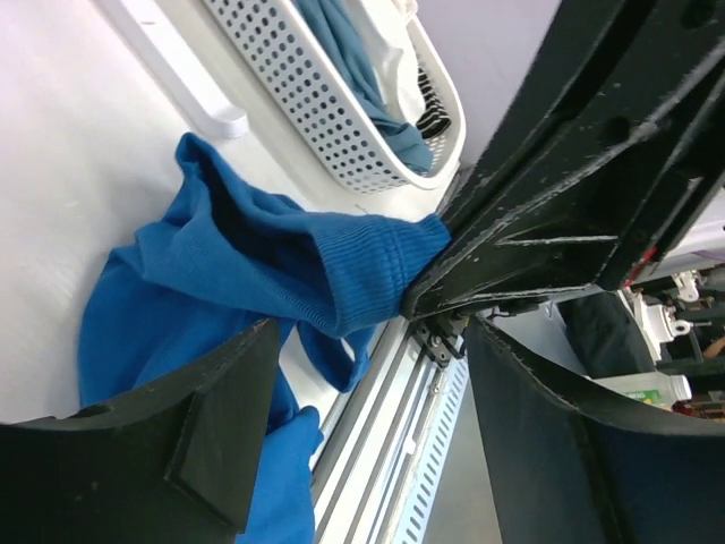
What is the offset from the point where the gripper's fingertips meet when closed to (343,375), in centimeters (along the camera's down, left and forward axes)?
(5.8, 1.9, 18.4)

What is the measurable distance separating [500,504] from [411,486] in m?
0.339

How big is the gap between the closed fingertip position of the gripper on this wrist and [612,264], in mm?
93

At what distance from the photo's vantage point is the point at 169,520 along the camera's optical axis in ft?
0.240

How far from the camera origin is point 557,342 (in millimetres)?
833

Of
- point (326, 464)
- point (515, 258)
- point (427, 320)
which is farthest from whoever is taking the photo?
point (427, 320)

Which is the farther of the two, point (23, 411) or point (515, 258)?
point (23, 411)

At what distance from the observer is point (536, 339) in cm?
75.1

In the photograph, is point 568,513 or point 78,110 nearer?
point 568,513

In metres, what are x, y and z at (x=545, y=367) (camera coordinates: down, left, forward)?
(0.021, -0.039, 0.098)

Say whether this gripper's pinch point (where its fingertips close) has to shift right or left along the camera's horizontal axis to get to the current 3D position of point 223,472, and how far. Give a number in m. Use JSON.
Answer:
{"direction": "left", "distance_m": 0.033}

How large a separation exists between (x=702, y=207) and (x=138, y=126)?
0.330 meters

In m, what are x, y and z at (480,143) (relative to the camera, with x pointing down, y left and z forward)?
(-0.217, -0.189, 0.742)

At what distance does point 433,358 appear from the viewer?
50.2cm

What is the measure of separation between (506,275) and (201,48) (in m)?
0.346

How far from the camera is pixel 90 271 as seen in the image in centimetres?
26.0

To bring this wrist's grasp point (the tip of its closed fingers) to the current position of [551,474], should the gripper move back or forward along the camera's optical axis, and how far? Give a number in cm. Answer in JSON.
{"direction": "back", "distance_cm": 7.1}

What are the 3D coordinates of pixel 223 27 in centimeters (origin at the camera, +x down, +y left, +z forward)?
(-21.8, 12.9, 39.0)

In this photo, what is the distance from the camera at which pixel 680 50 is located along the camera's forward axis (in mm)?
113

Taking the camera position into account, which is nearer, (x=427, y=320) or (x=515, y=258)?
(x=515, y=258)

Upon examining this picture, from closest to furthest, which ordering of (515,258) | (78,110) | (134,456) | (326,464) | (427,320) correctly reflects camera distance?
(134,456), (515,258), (78,110), (326,464), (427,320)

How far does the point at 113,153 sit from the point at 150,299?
0.108 m

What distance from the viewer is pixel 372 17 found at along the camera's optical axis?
417 millimetres

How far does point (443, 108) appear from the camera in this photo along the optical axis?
0.549 meters

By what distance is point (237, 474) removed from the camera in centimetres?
10.5

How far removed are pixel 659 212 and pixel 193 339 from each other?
0.237 metres

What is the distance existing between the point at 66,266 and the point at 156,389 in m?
0.212
